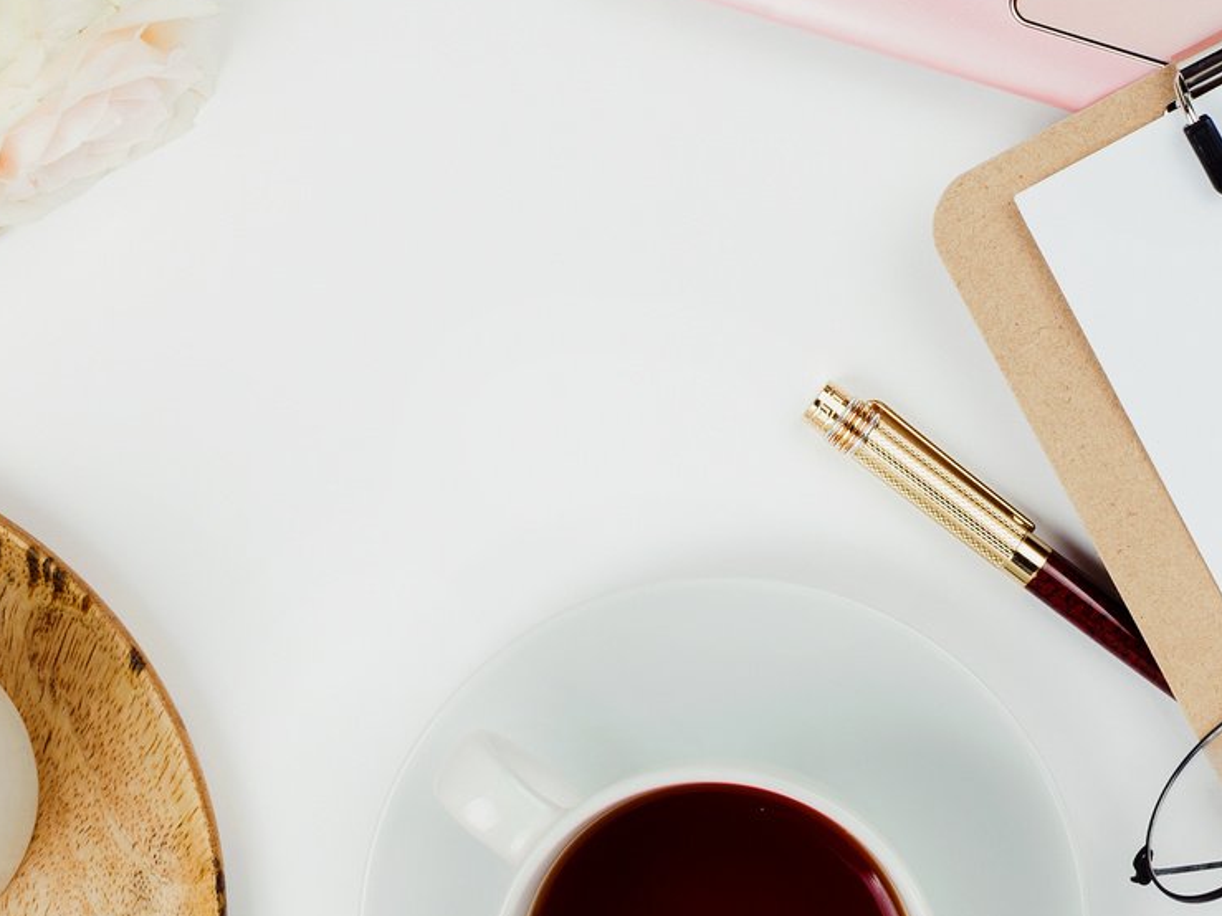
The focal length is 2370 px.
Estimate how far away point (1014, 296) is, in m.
0.480
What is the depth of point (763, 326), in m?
0.502
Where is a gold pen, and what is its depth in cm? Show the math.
Location: (973, 518)
Edge pixels: (819, 391), (1168, 680)
Size in pixels = sqrt((1168 - 819)**2 + (680 - 391)**2) = 453 px
Physical size ~ 9.4 cm
Distance from the camera = focal length * physical size / size in pixels = 2370 * 9.4 / 453 = 49.2 cm
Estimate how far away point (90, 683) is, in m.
0.495
